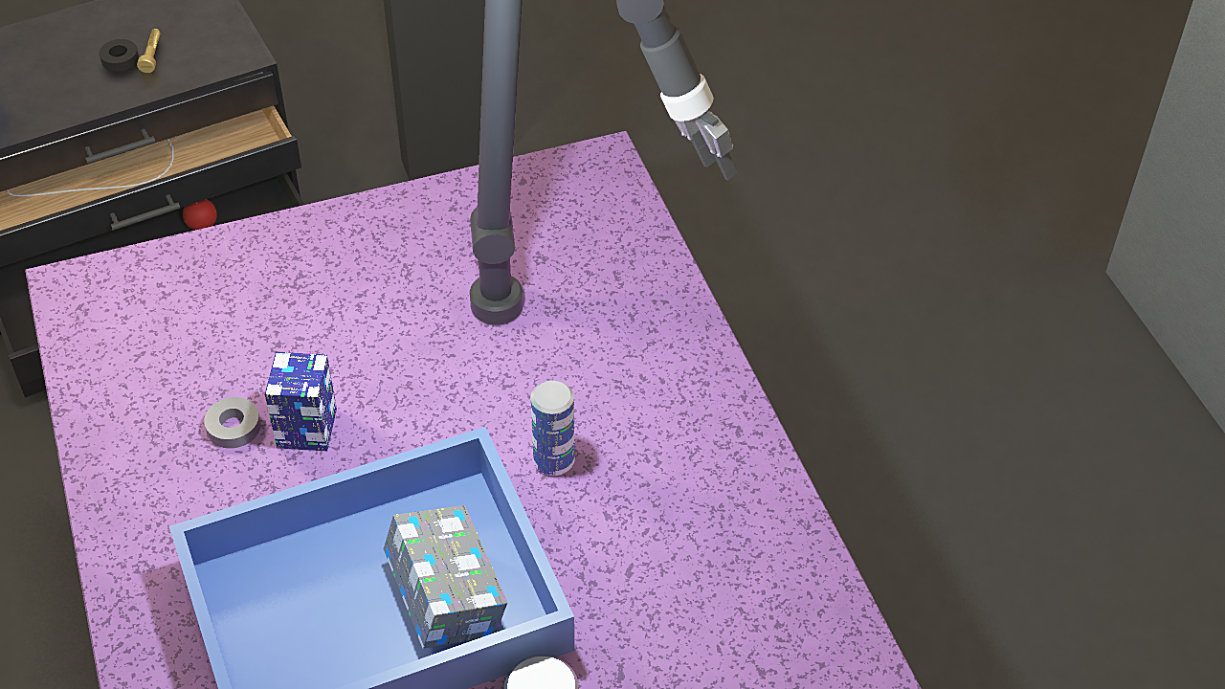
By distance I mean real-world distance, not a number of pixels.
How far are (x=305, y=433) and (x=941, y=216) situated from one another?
162.5cm

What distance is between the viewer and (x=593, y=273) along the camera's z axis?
2449 mm

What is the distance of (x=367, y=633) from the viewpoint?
2.055 meters

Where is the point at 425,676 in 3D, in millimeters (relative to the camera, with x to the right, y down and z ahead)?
(-211, 374, 1954)

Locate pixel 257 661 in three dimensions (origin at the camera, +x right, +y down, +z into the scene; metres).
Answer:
(-0.415, 0.371, 2.029)

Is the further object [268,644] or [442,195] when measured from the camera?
[442,195]

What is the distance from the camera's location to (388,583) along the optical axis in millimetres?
2102

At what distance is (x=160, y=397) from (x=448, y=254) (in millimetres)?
451

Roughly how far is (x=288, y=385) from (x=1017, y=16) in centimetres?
224.1

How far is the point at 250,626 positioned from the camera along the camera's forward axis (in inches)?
81.12

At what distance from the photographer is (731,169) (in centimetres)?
222.7

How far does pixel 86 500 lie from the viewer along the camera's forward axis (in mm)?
2184

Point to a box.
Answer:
(444, 576)

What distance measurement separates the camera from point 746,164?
3503 millimetres

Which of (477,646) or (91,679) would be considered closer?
(477,646)

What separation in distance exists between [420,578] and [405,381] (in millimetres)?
386

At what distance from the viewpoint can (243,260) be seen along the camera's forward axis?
2459 mm

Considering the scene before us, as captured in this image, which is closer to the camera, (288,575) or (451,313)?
(288,575)
